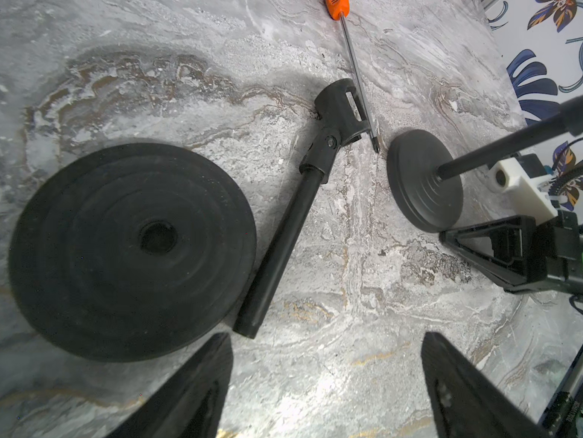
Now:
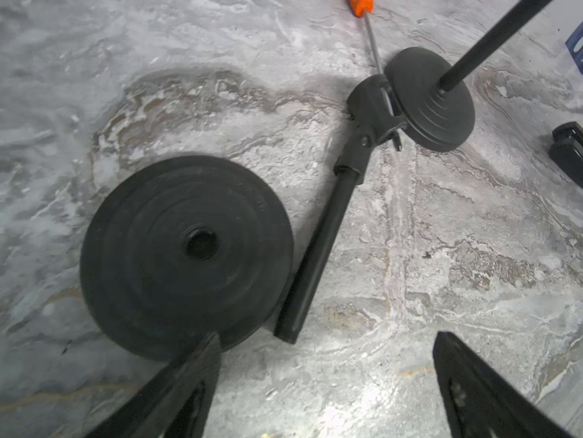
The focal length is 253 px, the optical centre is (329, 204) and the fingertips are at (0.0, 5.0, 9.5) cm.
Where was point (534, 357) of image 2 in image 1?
[466, 343]
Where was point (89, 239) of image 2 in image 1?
[20, 229]
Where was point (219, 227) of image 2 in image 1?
[178, 221]
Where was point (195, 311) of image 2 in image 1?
[149, 308]
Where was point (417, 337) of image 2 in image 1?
[370, 329]
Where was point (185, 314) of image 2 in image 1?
[138, 312]
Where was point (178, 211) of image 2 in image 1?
[132, 202]
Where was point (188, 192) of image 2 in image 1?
[144, 182]
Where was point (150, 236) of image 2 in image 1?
[99, 227]
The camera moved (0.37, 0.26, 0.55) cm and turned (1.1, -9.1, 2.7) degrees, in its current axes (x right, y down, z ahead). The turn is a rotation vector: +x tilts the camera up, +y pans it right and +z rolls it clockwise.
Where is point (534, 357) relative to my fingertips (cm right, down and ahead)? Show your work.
Same point in image 1: (466, 343)
Lens distortion: small
Without the rotation = (466, 343) rotated by (-1.1, 9.1, -2.7) degrees = (533, 357)
Disparity in x = 533 - 534 = -1 px, too small to triangulate
Depth by eye ≈ 23.2 cm
Right of the camera ≈ 18.9 cm
Down from the camera ≈ 13.2 cm
From the fingertips = (right, down, depth) - fingertips = (18.9, 13.2, 23.2) - (0.0, 5.0, 9.5) = (18.9, 8.2, 13.7) cm
If I closed now, would that point be between the fingertips? no
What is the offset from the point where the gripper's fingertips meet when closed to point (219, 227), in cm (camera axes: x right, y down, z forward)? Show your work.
Same point in image 1: (178, 221)
Lens distortion: small
Without the rotation = (178, 221) rotated by (-1.1, 9.1, -2.7) degrees = (229, 230)
Disparity in x = 229 - 219 = 10 px
Pixels from centre = 229 - 329 = -100 px
Depth = (focal length * move right - pixels from centre * move ahead) / disparity = (253 * 0.37 - (-100) * 0.55) / 10 = (93.61 - (-55)) / 10 = 148.61 / 10 = 14.9 cm
Right of the camera = (x - centre x) * depth / focal length = (219 - 329) * 14.9 / 253 = -6.5 cm
Down from the camera = (y - centre y) * depth / focal length = (227 - 204) * 14.9 / 253 = 1.4 cm
From the fingertips = (right, down, depth) - fingertips = (-6.5, 1.4, 14.9) - (0.0, 5.0, 9.5) = (-6.5, -3.6, 5.4) cm
If I closed now, would that point be between the fingertips? no
